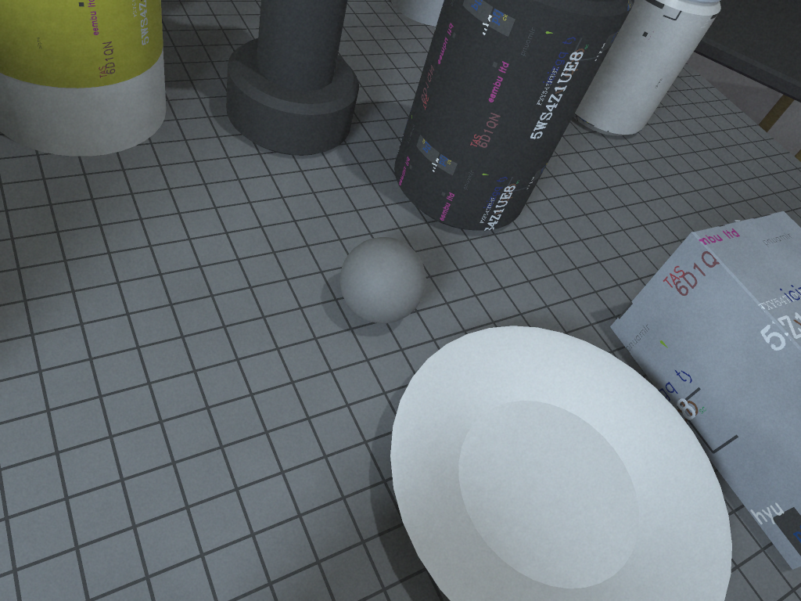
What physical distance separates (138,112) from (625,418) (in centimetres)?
28.3

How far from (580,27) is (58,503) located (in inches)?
10.56

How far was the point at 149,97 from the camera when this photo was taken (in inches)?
12.55

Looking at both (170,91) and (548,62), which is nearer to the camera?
(548,62)

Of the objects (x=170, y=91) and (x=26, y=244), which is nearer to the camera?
(x=26, y=244)

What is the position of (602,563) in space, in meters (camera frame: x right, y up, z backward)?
(0.080, -0.104, -0.244)

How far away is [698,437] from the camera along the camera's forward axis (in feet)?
0.971

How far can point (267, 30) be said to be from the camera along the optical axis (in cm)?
31.7

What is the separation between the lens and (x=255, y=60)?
343 millimetres

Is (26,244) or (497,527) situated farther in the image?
(26,244)

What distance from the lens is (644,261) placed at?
375 mm

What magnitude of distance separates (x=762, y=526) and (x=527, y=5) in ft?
0.810

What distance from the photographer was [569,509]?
0.255 metres

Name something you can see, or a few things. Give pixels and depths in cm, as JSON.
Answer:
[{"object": "plate", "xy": [554, 476], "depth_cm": 26.3}]

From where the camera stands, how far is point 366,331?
29.1cm

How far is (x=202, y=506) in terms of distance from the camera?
224mm

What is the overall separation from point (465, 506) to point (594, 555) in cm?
5.5

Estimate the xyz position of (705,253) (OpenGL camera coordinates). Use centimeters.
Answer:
(13.4, 2.1, -27.2)
